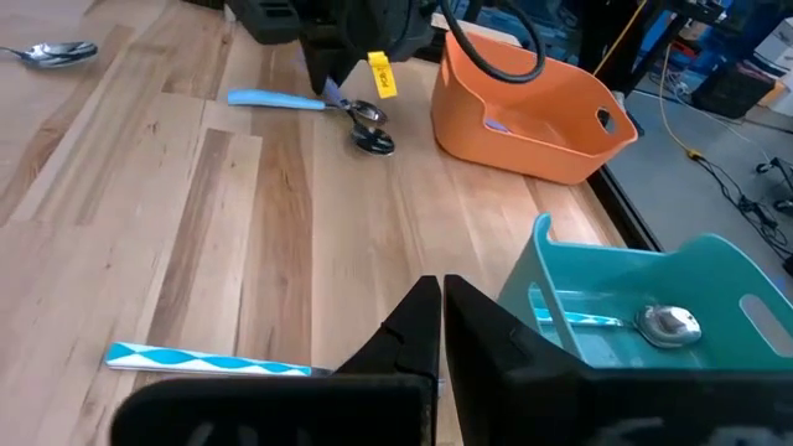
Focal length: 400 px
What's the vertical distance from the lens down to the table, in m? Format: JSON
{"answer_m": 0.235}
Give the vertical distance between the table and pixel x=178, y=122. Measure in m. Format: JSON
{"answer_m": 0.000}
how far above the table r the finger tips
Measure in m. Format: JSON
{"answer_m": 0.149}
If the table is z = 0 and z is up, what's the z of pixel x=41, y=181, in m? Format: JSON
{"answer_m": 0.000}
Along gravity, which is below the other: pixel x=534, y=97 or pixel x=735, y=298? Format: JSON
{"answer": "pixel x=534, y=97"}
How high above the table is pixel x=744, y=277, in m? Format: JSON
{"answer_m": 0.074}
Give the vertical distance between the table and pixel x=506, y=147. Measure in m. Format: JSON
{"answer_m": 0.035}
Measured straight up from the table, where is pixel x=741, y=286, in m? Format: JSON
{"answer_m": 0.068}
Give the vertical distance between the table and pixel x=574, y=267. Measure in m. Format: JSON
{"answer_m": 0.032}
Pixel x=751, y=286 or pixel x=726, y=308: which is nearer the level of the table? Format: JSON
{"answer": "pixel x=726, y=308"}
